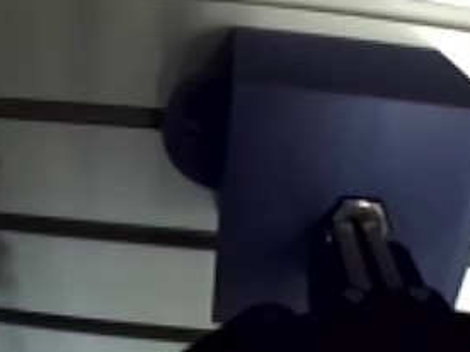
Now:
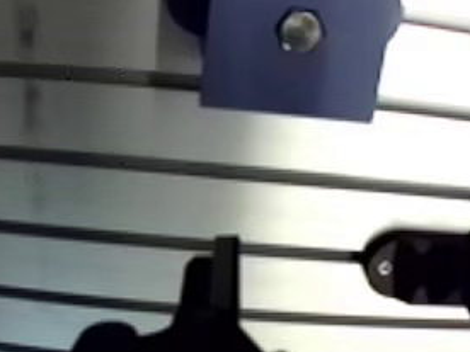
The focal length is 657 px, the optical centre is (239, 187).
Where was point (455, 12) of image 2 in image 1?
out of view
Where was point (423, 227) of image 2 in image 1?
out of view
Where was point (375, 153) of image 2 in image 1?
hidden
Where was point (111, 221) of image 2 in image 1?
out of view
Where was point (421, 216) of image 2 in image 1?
out of view
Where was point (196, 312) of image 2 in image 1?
on the gripper
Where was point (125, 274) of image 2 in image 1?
out of view
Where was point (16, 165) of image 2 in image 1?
out of view
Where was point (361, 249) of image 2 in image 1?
out of view
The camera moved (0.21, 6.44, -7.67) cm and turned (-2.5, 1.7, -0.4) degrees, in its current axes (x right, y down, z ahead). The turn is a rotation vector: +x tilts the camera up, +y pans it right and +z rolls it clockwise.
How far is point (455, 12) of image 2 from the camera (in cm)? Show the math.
In image 1: out of view, so can't triangulate
Estimated depth ≈ 32.4 cm
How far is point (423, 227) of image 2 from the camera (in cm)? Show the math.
In image 1: out of view, so can't triangulate
Estimated depth ≈ 38.5 cm
